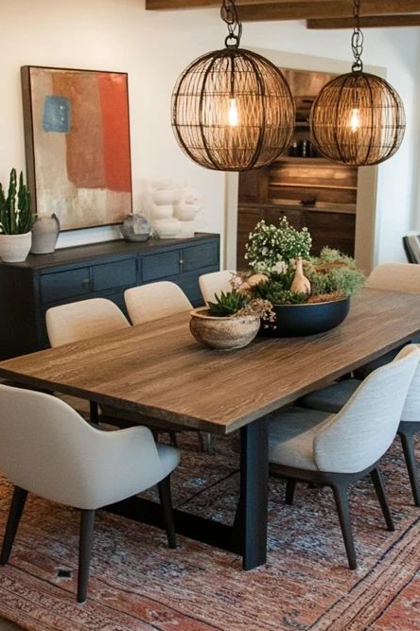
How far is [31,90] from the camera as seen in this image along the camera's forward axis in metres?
5.26

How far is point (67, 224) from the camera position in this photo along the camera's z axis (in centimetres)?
569

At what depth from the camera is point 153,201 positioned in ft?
20.8

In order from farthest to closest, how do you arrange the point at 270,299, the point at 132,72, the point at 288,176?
the point at 288,176
the point at 132,72
the point at 270,299

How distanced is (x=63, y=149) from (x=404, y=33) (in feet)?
18.6

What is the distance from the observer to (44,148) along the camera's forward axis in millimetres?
5412

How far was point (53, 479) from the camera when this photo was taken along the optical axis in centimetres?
297

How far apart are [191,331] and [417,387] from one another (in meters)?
1.02

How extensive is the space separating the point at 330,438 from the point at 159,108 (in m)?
4.02

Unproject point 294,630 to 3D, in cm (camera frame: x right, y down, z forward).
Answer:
(29, 107, 287)

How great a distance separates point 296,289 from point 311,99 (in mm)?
6490

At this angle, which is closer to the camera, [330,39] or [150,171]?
[150,171]

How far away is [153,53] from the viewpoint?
20.6 ft

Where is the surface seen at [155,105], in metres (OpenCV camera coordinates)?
(-0.42, -1.63, 6.39)

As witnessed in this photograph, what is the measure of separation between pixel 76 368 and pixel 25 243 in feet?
6.21

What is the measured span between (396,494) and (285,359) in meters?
0.94

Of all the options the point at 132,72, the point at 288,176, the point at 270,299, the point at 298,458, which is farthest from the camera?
the point at 288,176

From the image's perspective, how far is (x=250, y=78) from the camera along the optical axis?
133 inches

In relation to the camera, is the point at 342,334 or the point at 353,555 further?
the point at 342,334

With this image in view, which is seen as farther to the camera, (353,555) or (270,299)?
(270,299)

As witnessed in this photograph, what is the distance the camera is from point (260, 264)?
3.97 m

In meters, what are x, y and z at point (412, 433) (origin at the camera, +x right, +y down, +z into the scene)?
(0.92, 0.54, 3.78)

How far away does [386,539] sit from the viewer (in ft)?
11.4
